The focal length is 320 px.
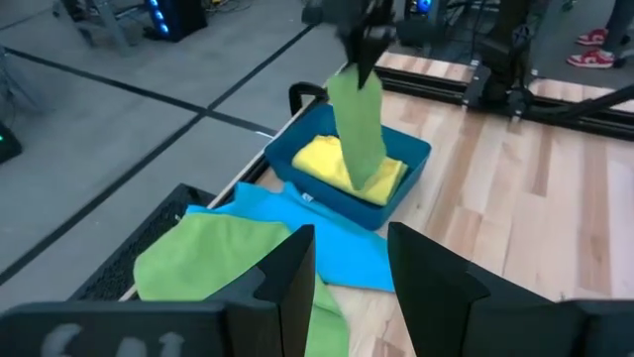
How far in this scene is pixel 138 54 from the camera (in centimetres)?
303.6

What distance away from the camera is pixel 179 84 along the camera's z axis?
8.488 feet

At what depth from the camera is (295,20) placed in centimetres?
330.5

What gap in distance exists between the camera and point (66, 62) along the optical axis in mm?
3054

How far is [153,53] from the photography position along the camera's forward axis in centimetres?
302.6

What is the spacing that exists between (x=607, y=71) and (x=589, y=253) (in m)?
2.575

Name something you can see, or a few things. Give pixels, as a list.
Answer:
- yellow towel (341, 163)
- green towel (358, 125)

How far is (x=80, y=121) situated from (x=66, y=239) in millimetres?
1135

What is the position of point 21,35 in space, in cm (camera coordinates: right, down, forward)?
(-334.8, -163.9, 356.7)

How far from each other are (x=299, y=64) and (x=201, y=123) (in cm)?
96.0

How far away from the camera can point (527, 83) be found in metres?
0.653

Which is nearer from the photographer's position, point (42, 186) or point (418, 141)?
point (418, 141)

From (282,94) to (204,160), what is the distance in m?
0.780

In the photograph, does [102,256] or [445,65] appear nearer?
[445,65]

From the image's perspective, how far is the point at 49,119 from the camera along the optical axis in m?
2.411

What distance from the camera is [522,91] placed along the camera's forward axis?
670mm

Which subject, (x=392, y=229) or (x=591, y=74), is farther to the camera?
(x=591, y=74)

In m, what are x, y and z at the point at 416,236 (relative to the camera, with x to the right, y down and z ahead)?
(0.028, 0.016, 0.093)
